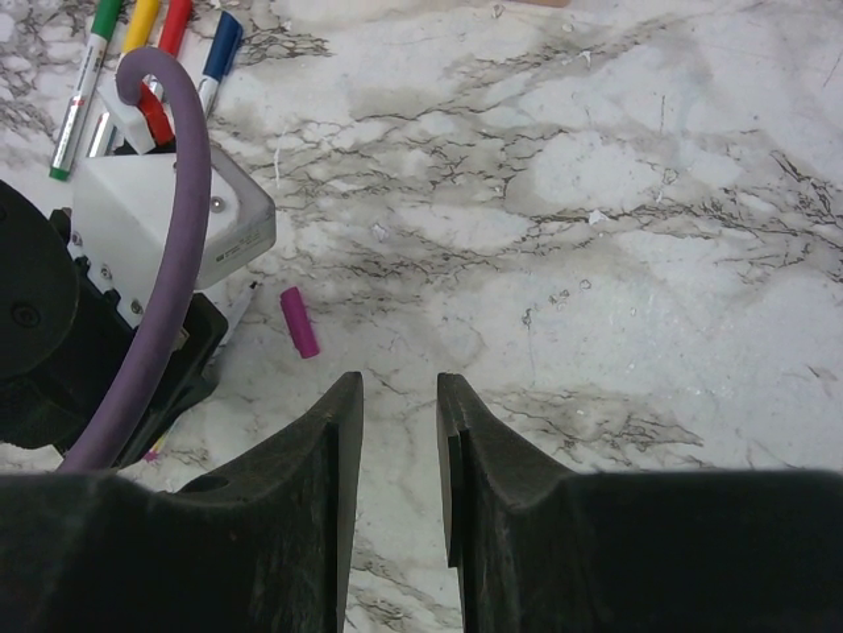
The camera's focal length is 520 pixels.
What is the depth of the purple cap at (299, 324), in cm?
30.5
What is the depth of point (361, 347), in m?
0.305
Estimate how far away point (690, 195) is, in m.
0.272
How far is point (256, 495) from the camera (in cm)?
6.5
